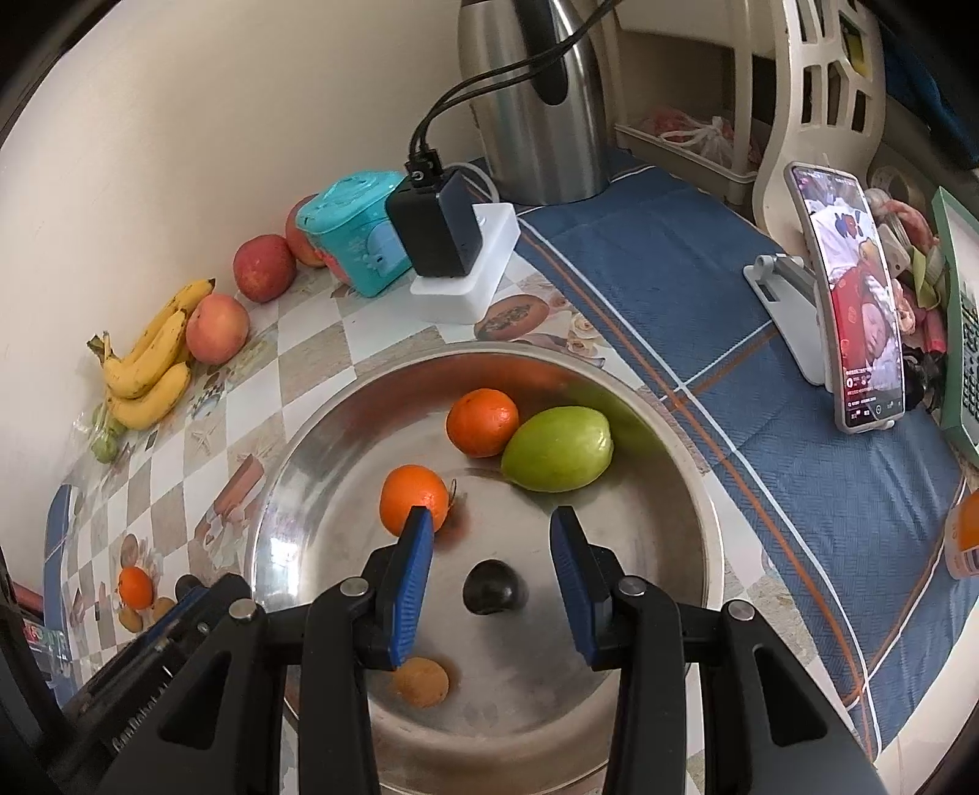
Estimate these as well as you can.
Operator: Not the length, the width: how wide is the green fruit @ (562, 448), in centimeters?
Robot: It's about 5.1 cm across.
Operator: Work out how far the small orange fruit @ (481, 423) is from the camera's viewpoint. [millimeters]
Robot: Estimated at 177 mm.
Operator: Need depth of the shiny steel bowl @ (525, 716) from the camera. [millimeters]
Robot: 132 mm from the camera.
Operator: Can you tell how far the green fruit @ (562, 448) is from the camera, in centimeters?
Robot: Close to 15.9 cm.
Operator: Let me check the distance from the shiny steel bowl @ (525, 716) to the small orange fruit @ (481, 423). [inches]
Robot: They're about 5.6 in apart.
